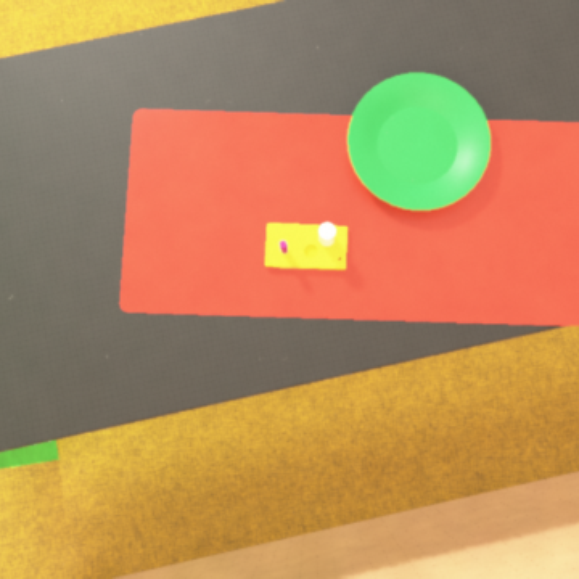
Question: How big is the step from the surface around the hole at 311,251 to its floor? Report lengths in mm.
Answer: 7

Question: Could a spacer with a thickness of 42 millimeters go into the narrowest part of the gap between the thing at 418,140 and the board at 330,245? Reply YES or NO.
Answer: YES

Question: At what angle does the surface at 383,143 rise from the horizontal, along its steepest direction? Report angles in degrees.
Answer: 3

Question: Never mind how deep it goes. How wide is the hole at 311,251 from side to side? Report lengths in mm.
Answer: 20

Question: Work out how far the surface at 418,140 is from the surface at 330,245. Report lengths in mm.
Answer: 209

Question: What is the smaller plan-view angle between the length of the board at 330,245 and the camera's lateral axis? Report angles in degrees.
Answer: 3

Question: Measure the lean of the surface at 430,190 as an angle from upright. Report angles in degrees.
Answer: 67

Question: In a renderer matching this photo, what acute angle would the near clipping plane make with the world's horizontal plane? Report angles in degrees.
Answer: 9

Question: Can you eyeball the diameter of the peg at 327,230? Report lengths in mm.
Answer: 23

